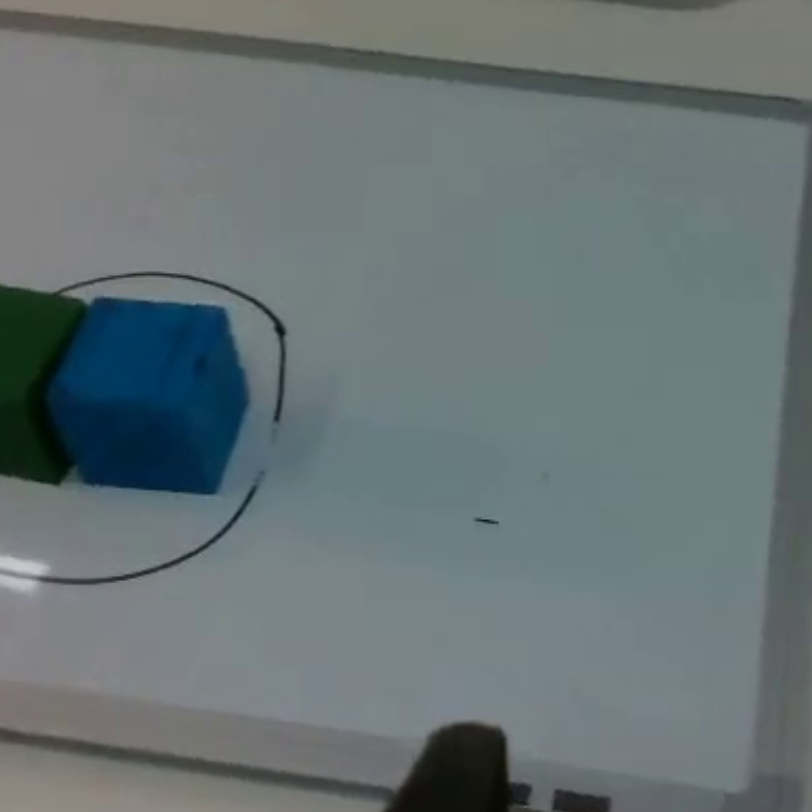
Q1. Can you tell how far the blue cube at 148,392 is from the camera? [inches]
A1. 17.3

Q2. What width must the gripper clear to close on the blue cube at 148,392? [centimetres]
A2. 7.3

